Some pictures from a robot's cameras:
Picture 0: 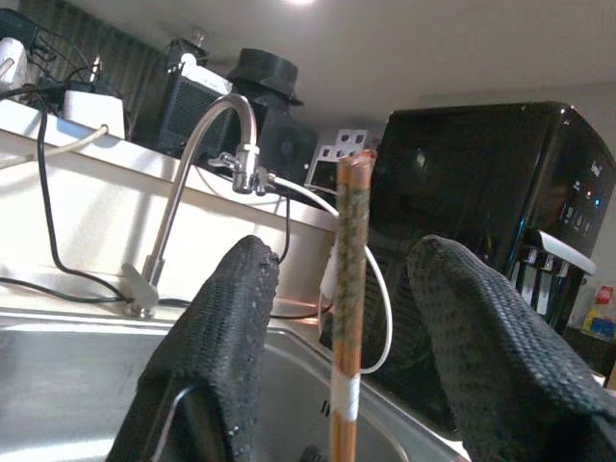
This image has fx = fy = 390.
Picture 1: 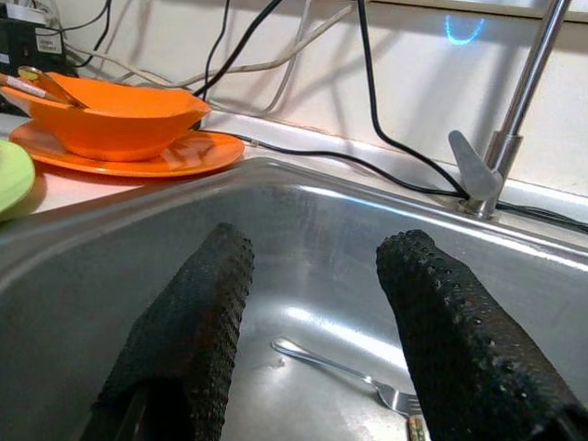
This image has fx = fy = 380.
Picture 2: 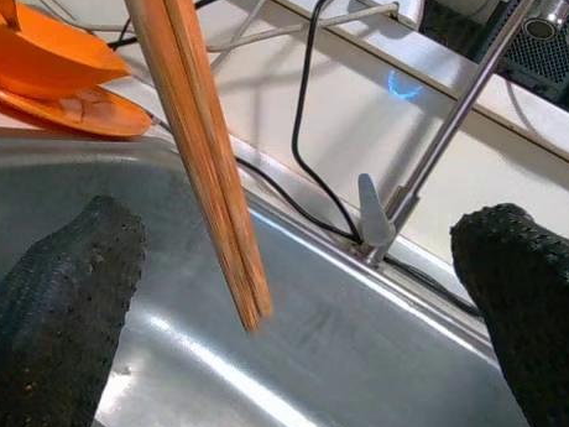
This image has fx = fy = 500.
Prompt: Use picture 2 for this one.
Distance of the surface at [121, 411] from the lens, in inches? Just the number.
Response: 17.0

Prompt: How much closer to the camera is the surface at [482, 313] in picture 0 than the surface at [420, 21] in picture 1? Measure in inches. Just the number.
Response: 13.9

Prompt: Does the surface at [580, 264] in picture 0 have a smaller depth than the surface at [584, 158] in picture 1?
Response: no

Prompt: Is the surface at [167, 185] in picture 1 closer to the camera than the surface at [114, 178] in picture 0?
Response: yes

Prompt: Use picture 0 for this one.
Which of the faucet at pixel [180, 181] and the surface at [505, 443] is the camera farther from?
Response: faucet at pixel [180, 181]

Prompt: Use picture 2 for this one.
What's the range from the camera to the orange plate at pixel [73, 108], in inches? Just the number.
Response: 17.5

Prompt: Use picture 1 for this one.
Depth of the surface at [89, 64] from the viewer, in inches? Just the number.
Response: 25.5

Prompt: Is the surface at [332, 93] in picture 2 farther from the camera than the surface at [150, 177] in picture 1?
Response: yes

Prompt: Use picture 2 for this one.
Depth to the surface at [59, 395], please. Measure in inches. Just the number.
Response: 2.6

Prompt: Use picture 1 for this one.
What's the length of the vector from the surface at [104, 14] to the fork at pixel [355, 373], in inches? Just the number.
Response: 26.6

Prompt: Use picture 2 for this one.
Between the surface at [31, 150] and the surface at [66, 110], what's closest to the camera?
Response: surface at [31, 150]

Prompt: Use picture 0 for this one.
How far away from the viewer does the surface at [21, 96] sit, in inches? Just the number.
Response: 18.9

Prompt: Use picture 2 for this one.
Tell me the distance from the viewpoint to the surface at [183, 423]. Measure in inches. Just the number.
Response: 18.0

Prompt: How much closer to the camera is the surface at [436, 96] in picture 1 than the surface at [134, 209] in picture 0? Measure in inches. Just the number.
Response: 6.0

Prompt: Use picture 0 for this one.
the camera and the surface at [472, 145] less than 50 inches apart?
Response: yes

